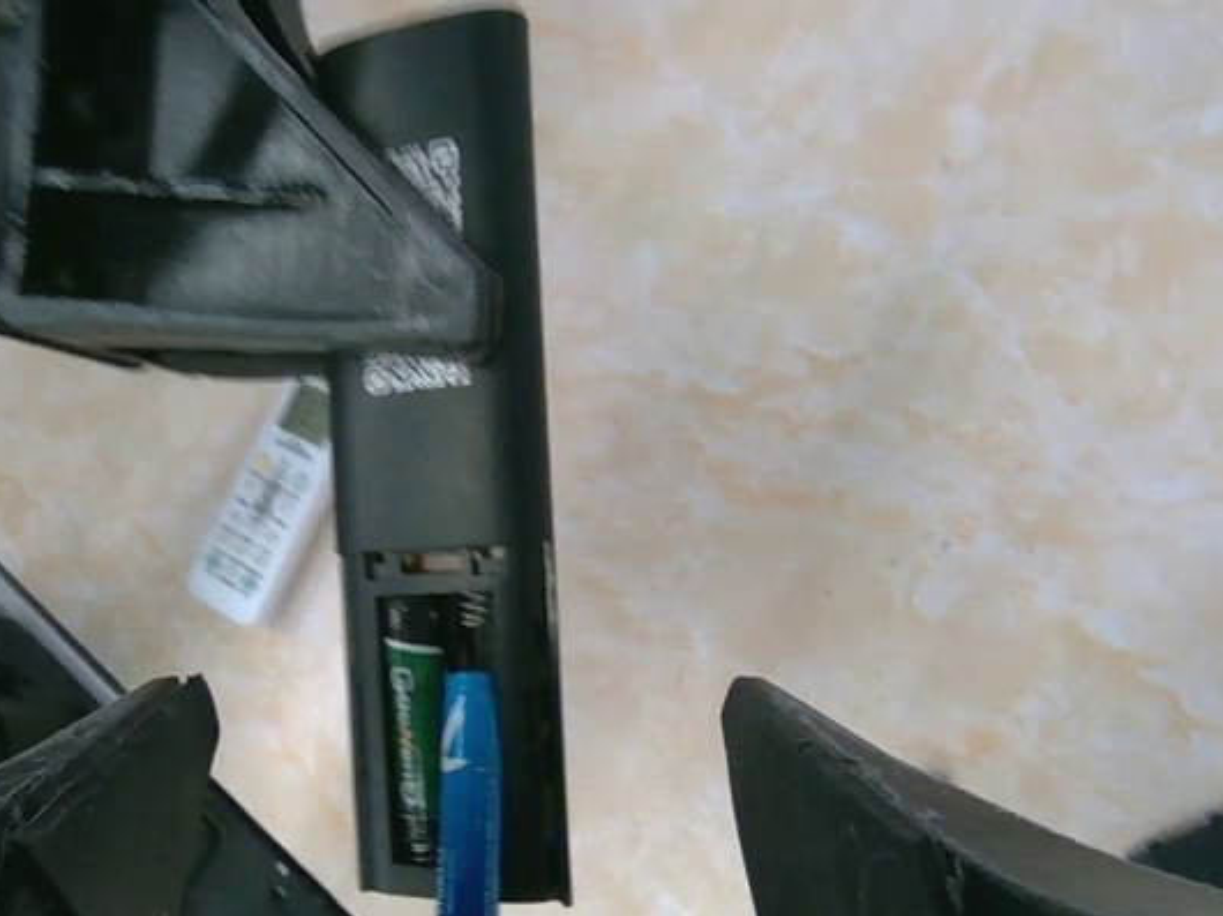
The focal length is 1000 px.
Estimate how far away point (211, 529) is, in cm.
50.9
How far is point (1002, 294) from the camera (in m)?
0.38
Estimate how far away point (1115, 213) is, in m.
0.37
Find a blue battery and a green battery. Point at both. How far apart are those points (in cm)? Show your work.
Blue battery: at (467, 751), depth: about 16.3 cm
Green battery: at (414, 644), depth: about 17.0 cm
Offset across the image: about 1.9 cm
Depth offset = 17.0 - 16.3 = 0.7 cm
Total distance = sqrt(offset across the image^2 + depth offset^2) = sqrt(1.9^2 + 0.7^2) = 2.0 cm
